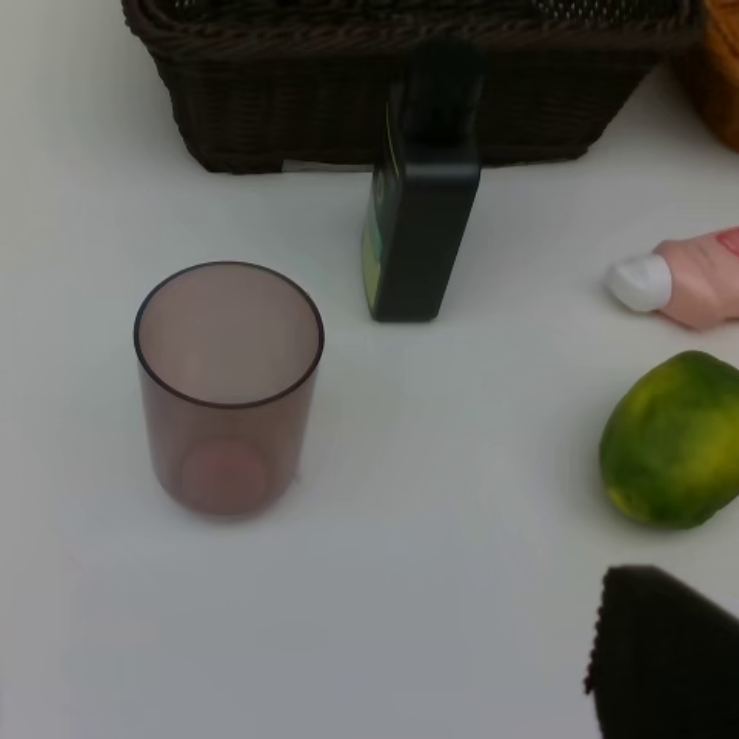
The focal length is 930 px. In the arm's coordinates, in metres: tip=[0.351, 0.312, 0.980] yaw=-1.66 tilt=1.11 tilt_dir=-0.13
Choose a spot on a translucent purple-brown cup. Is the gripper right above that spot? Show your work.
Translucent purple-brown cup: pixel (228, 387)
Where the gripper would land: below the image
Gap right in the image ≈ 0.000 m
Gap up in the image ≈ 0.207 m
Image right, in the arm's axes = (cos(yaw), sin(yaw)) = (cos(-1.66), sin(-1.66)) = (-0.089, -0.996)
Image up, in the arm's axes = (-sin(yaw), cos(yaw)) = (0.996, -0.089)
Move = gap right · image right + gap up · image up = 0.000 · (-0.089, -0.996) + 0.207 · (0.996, -0.089) = (0.206, -0.018) m
Target = tip + move = (0.351, 0.312) + (0.206, -0.018) = (0.557, 0.294) m
Length of the move = √(0.206² + (-0.018)²) = 0.207 m
Lined up (within 0.02 m)? 0.207 ≥ 0.02, so no
